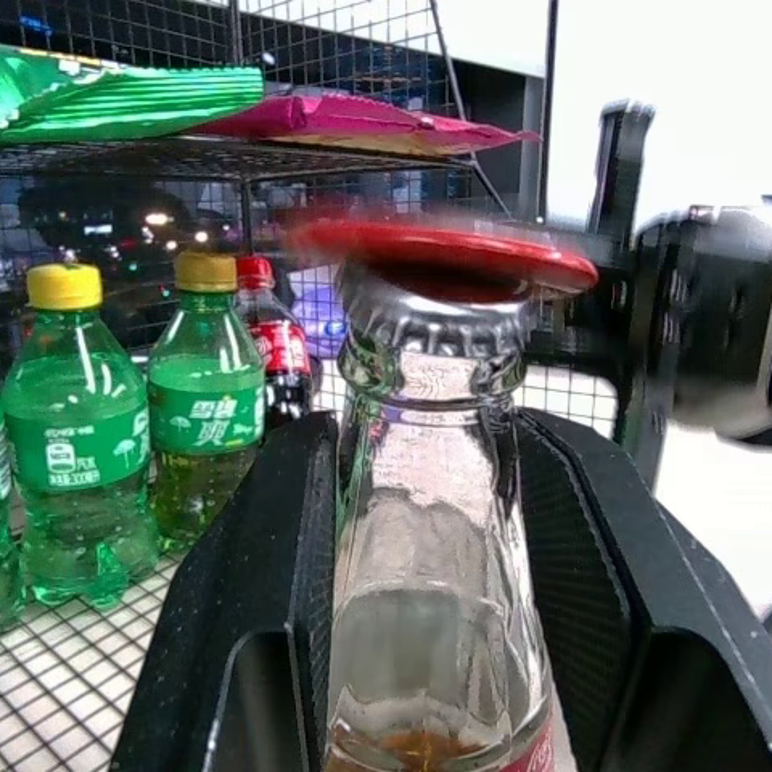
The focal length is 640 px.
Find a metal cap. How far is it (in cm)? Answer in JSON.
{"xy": [406, 320], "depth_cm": 8.5}
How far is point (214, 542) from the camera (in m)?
0.071
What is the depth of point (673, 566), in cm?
6.3
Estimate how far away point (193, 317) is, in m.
0.334
